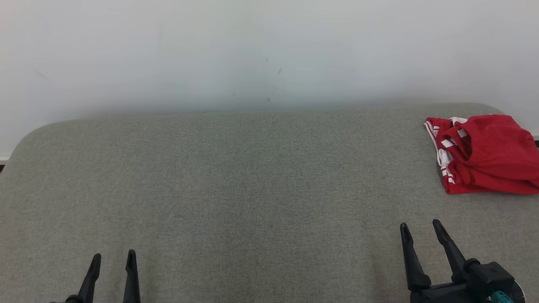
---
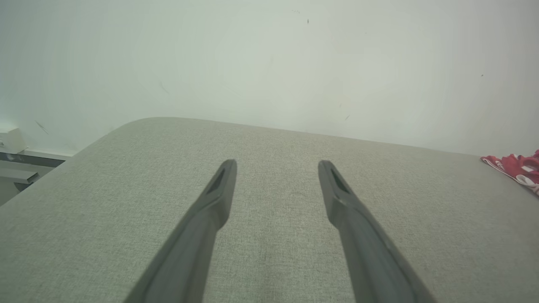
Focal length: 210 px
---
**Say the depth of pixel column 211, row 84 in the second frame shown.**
625 mm.

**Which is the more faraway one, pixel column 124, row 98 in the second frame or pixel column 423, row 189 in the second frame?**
Pixel column 124, row 98 in the second frame.

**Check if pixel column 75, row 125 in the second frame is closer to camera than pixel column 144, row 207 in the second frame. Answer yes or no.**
No.

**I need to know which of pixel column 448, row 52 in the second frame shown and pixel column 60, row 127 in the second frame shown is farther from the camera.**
Pixel column 60, row 127 in the second frame shown.

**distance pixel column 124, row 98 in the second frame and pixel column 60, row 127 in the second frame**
304 mm.

